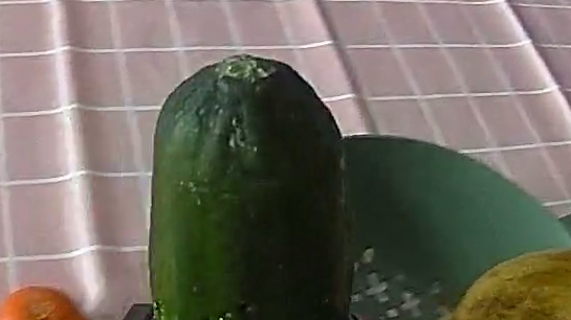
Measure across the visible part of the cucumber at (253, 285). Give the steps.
Real size ~ 3.2 cm
Endpoints: (150, 285), (351, 285)
Apparent size = 351 - 150 = 201 px
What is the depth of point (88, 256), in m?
0.37
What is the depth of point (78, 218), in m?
0.39
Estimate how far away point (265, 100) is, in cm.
10.8
